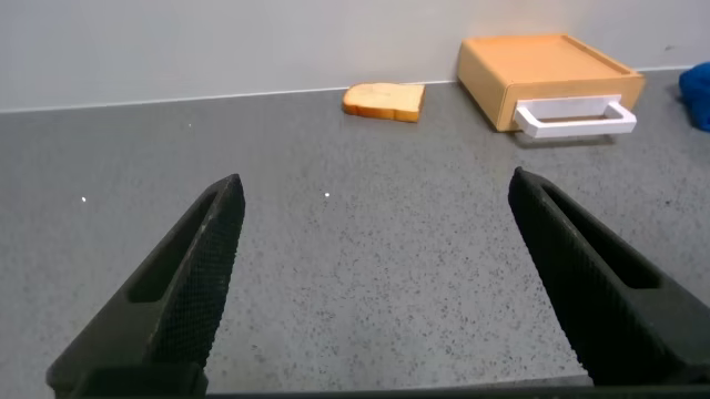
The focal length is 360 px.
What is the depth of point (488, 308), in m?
0.316
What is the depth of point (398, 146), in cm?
52.5
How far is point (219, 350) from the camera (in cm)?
29.7
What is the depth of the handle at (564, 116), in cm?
47.5
